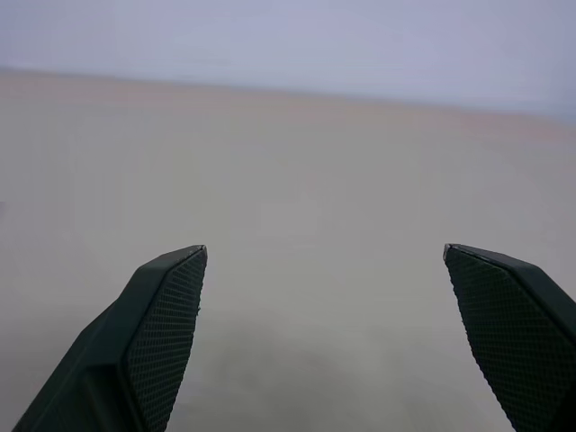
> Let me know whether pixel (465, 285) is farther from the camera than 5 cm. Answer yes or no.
Yes.
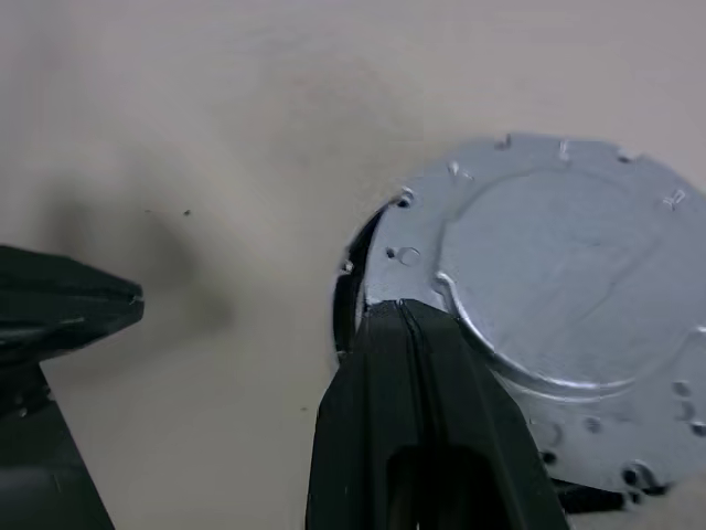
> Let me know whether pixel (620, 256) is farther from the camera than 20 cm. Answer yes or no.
No.
